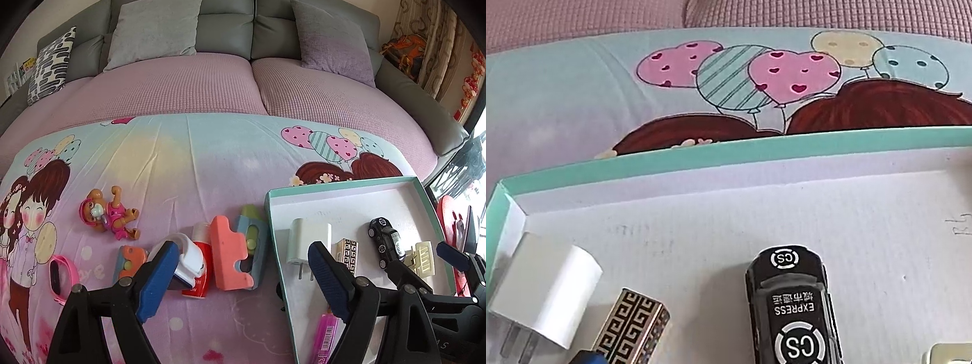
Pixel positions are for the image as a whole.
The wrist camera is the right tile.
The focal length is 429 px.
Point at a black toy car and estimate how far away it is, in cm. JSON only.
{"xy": [796, 343], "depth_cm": 14.4}
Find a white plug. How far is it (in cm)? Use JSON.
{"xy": [548, 296], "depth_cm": 15.6}
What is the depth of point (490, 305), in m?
0.153
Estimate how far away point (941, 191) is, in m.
0.215
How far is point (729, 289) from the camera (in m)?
0.186
